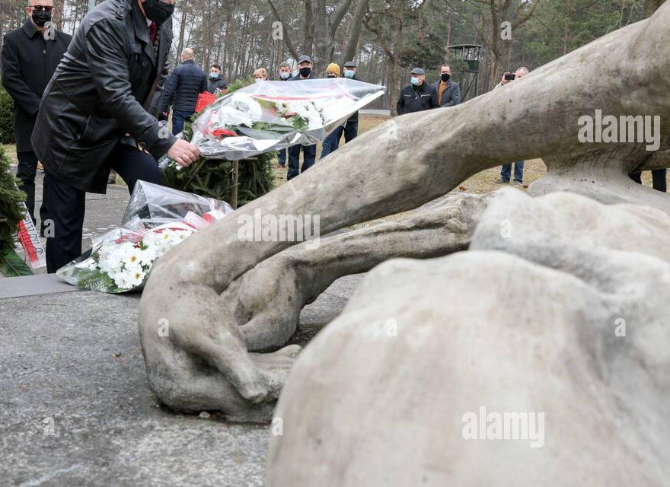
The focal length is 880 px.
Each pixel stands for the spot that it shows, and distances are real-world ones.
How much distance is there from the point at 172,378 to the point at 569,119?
1198 mm

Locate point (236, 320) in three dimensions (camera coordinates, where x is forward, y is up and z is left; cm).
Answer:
(261, -23, 29)

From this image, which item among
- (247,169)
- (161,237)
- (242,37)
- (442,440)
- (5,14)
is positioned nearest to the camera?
(442,440)

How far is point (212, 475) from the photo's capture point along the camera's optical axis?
6.85ft

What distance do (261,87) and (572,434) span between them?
405 centimetres

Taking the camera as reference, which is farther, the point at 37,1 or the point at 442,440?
the point at 37,1

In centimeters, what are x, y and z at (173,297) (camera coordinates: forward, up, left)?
(221, -14, 41)

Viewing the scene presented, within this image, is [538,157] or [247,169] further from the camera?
[247,169]

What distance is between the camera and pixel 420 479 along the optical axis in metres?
1.02

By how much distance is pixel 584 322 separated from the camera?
1113 millimetres

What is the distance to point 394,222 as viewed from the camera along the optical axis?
2888 mm

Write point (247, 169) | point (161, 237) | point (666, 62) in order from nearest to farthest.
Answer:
point (666, 62) → point (161, 237) → point (247, 169)

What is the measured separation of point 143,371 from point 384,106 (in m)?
49.1

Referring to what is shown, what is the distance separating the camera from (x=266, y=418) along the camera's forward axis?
242 centimetres

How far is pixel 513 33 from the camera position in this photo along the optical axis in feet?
158

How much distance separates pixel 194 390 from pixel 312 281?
2.13 feet

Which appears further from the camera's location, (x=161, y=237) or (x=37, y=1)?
(x=37, y=1)

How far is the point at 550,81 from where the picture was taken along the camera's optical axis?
2095 mm

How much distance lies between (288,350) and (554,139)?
3.18ft

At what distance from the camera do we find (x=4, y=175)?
17.2ft

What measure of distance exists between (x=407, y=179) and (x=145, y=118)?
219 cm

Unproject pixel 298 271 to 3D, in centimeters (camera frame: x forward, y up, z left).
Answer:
(281, -9, 12)

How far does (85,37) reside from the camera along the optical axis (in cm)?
411
